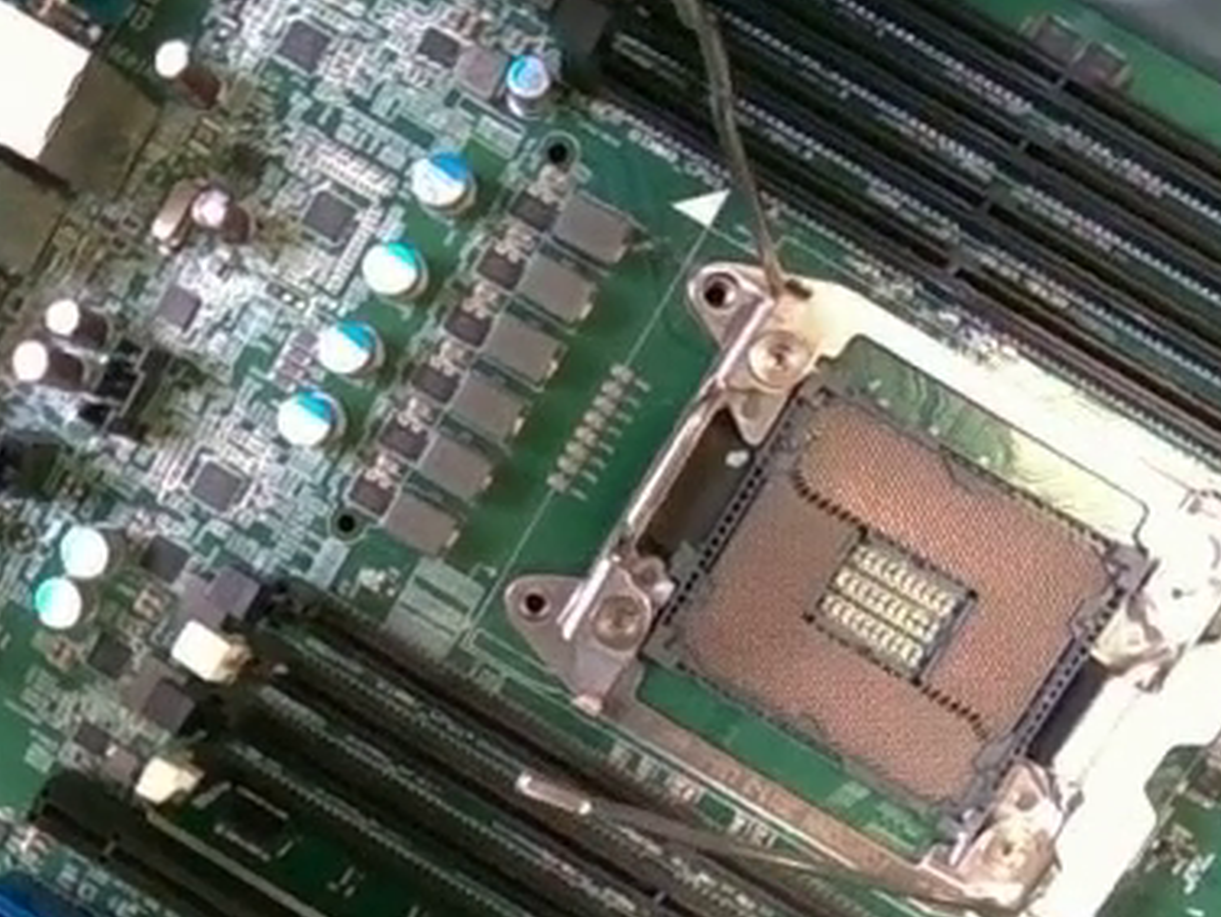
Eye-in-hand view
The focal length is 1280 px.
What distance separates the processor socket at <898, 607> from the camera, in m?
~0.199 meters
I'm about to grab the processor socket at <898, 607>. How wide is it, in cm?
~5.8 centimeters
